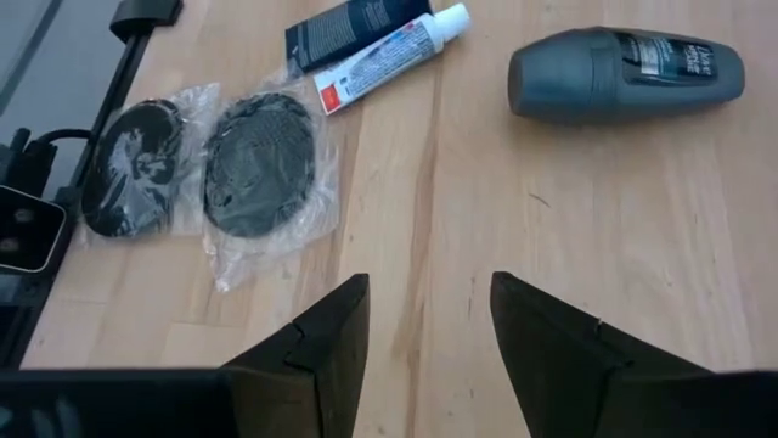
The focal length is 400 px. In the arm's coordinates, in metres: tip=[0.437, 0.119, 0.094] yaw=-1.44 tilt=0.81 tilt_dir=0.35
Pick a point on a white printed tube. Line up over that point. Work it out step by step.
White printed tube: at (411, 44)
Spot straight below the gripper: (455, 335)
Error right in the picture ≈ -0.014 m
Error up in the picture ≈ 0.162 m
Picture right, in the arm's axes = (cos(yaw), sin(yaw)) = (cos(-1.44), sin(-1.44)) = (0.130, -0.991)
Picture up, in the arm's axes = (-sin(yaw), cos(yaw)) = (0.991, 0.130)
Move = error right × picture right + error up × picture up = -0.014 × (0.130, -0.991) + 0.162 × (0.991, 0.130) = (0.159, 0.035) m
Goal = tip + move = (0.437, 0.119) + (0.159, 0.035) = (0.596, 0.154) m
Length of the move = √(0.159² + 0.035²) = 0.163 m
Already lined up (within 0.02 m)? 0.163 ≥ 0.02, so no
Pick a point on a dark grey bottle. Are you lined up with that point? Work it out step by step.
Dark grey bottle: at (598, 74)
Spot straight below the gripper: (455, 335)
Error right in the picture ≈ 0.075 m
Error up in the picture ≈ 0.107 m
Picture right, in the arm's axes = (cos(yaw), sin(yaw)) = (cos(-1.44), sin(-1.44)) = (0.130, -0.991)
Picture up, in the arm's axes = (-sin(yaw), cos(yaw)) = (0.991, 0.130)
Move = error right × picture right + error up × picture up = 0.075 × (0.130, -0.991) + 0.107 × (0.991, 0.130) = (0.116, -0.060) m
Goal = tip + move = (0.437, 0.119) + (0.116, -0.060) = (0.553, 0.059) m
Length of the move = √(0.116² + (-0.060)²) = 0.131 m
Lined up (within 0.02 m)? 0.131 ≥ 0.02, so no
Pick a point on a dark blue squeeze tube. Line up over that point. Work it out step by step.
Dark blue squeeze tube: at (325, 38)
Spot straight below the gripper: (455, 335)
Error right in the picture ≈ -0.070 m
Error up in the picture ≈ 0.183 m
Picture right, in the arm's axes = (cos(yaw), sin(yaw)) = (cos(-1.44), sin(-1.44)) = (0.130, -0.991)
Picture up, in the arm's axes = (-sin(yaw), cos(yaw)) = (0.991, 0.130)
Move = error right × picture right + error up × picture up = -0.070 × (0.130, -0.991) + 0.183 × (0.991, 0.130) = (0.172, 0.093) m
Goal = tip + move = (0.437, 0.119) + (0.172, 0.093) = (0.609, 0.212) m
Length of the move = √(0.172² + 0.093²) = 0.196 m
Already lined up (within 0.02 m)? 0.196 ≥ 0.02, so no
